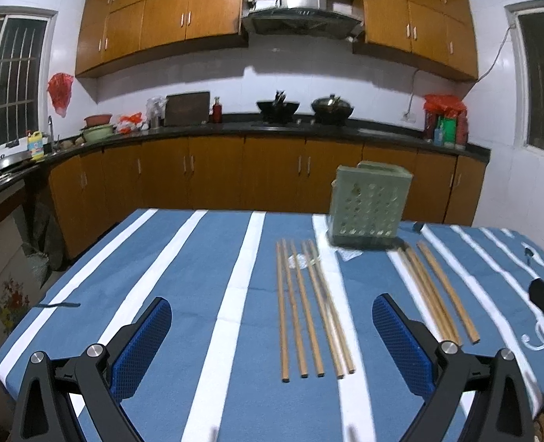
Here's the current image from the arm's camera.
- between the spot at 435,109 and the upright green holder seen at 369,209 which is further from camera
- the spot at 435,109
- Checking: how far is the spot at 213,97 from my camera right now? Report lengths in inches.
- 73.1in
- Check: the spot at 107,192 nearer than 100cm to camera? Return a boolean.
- false
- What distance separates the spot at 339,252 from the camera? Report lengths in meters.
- 0.401m
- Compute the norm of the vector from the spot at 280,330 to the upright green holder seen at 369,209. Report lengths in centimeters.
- 24.9cm
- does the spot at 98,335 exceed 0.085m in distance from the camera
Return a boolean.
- true
